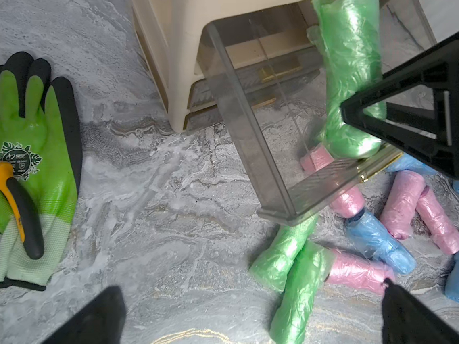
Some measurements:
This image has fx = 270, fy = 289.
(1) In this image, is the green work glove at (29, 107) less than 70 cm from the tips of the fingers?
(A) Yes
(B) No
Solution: (A) Yes
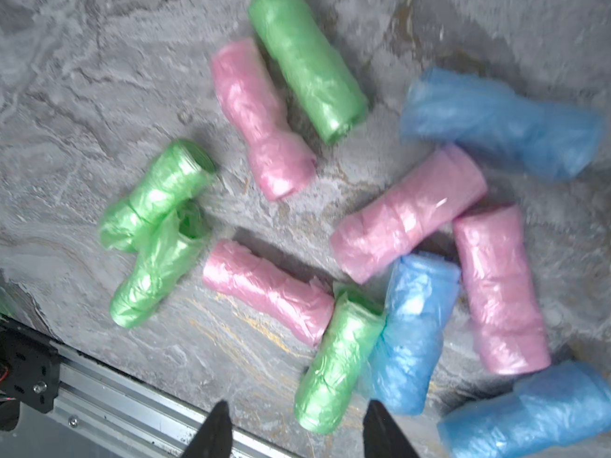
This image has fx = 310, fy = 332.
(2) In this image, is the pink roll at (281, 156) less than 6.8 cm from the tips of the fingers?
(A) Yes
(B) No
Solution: (B) No
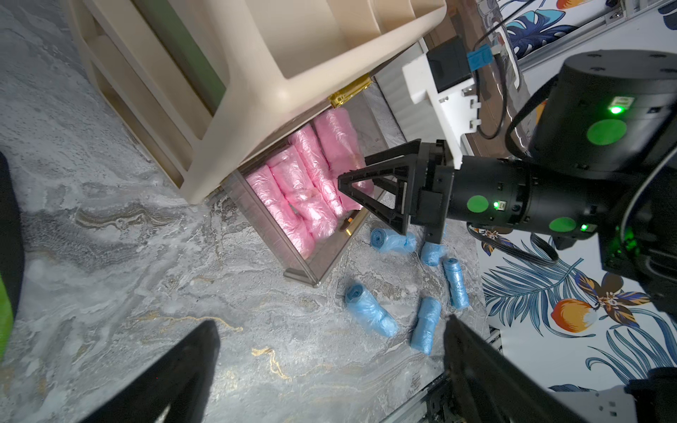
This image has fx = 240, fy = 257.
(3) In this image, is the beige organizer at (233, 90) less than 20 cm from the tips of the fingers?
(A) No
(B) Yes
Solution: (B) Yes
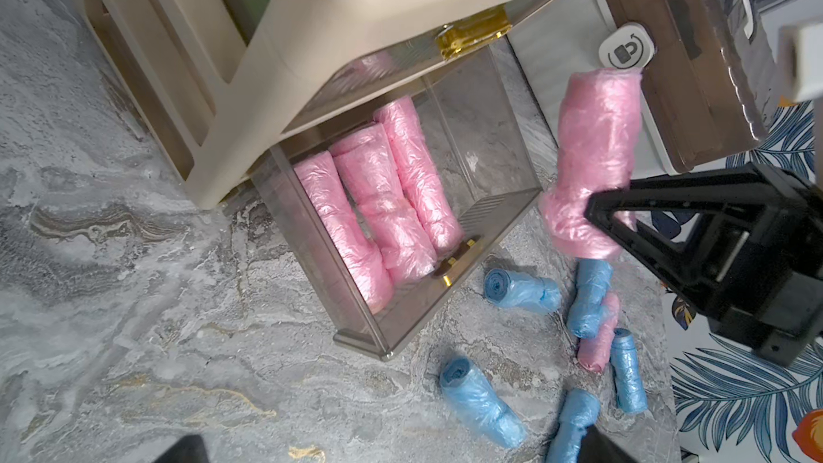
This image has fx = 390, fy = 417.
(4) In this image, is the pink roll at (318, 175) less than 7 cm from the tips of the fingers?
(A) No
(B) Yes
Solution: (A) No
